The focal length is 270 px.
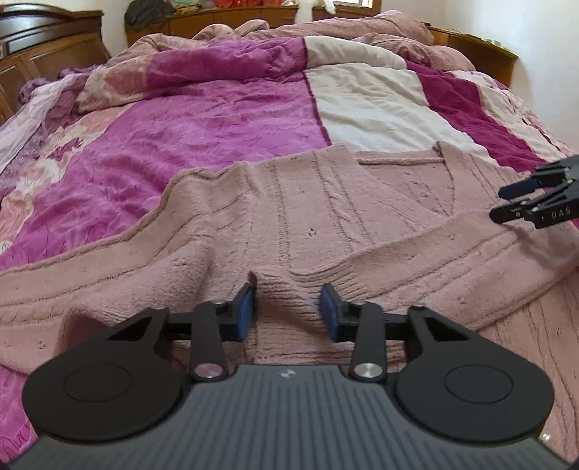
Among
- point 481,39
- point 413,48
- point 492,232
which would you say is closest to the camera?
point 492,232

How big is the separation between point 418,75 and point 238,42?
0.483 meters

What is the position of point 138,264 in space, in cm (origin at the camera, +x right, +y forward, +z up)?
(-11.6, 18.4, -2.9)

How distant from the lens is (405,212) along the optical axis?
0.238m

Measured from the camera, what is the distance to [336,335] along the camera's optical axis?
0.329ft

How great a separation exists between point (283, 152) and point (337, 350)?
248 mm

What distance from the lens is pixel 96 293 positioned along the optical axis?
0.113 metres

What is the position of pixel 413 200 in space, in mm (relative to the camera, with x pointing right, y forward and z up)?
(124, 252, 26)

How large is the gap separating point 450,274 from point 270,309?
13.5cm

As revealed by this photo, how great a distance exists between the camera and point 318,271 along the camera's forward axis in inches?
6.84

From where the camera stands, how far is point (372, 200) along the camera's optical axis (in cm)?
24.9

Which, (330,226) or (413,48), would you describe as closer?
(330,226)

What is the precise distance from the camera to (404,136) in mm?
366

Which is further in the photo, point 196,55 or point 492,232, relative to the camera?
point 196,55

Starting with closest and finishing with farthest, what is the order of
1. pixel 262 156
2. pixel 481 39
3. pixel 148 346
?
pixel 148 346 → pixel 262 156 → pixel 481 39

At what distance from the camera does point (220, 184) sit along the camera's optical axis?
249 mm

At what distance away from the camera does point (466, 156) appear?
1.018 ft

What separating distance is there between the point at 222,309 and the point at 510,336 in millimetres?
199

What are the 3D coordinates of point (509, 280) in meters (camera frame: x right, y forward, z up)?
(0.181, 0.165, -0.044)

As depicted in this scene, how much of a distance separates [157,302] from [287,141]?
27.7 cm

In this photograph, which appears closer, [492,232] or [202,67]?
[492,232]

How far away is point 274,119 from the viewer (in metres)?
0.413

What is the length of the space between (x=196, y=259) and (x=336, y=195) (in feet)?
0.481
